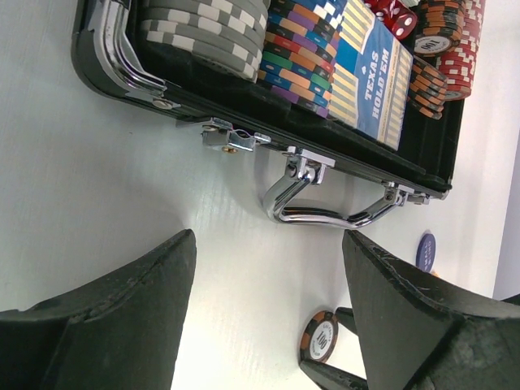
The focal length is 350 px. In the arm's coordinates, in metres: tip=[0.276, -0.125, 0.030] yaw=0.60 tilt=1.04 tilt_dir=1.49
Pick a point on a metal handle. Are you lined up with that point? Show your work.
Metal handle: at (306, 164)
Spot straight below the gripper: (225, 227)
Offset right in the image ≈ 0.022 m
Offset up in the image ≈ 0.031 m
Image right, in the arm's axes = (cos(yaw), sin(yaw)) = (cos(0.60), sin(0.60)) = (0.825, 0.565)
Image up, in the arm's axes = (-sin(yaw), cos(yaw)) = (-0.565, 0.825)
Move = offset right × image right + offset up × image up = 0.022 × (0.825, 0.565) + 0.031 × (-0.565, 0.825) = (0.001, 0.038) m
New position = tip + move = (0.276, -0.125) + (0.001, 0.038) = (0.277, -0.087) m
Distance to move = √(0.001² + 0.038²) = 0.038 m
Lined up (within 0.02 m)? 0.038 ≥ 0.02, so no
